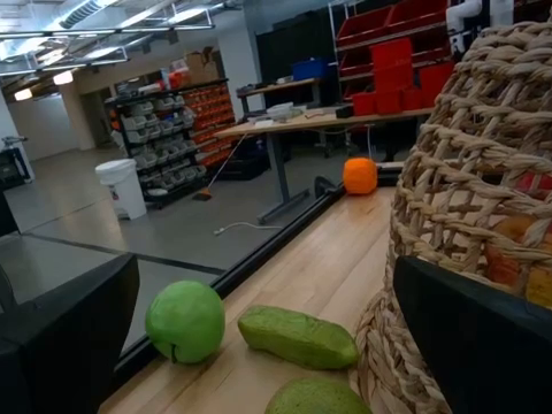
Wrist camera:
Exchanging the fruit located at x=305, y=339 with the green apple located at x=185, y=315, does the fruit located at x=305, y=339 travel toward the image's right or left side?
left
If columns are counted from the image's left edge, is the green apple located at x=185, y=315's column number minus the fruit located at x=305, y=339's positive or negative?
negative
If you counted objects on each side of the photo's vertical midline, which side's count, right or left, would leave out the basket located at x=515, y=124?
left
